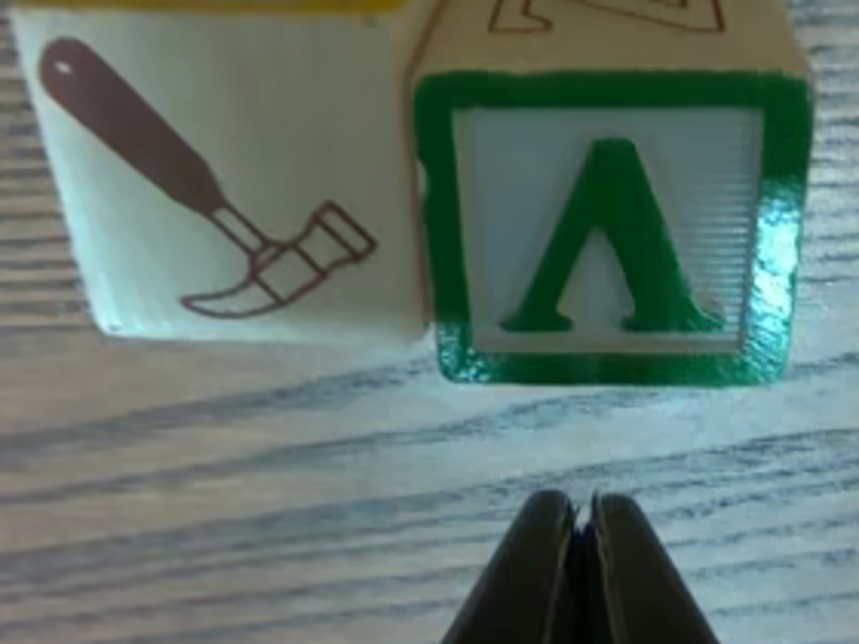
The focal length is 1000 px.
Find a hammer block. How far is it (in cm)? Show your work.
Position in the image: (222, 35)
Edge pixels: (41, 125), (406, 125)
Apparent span = 406 - 41 = 365 px
Physical span ~ 2.8 cm
Distance from the camera = focal length * physical span / apparent span = 1000 * 2.8 / 365 = 7.7 cm
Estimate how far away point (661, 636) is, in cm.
6.5
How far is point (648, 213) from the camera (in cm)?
7.8
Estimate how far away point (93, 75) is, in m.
0.074
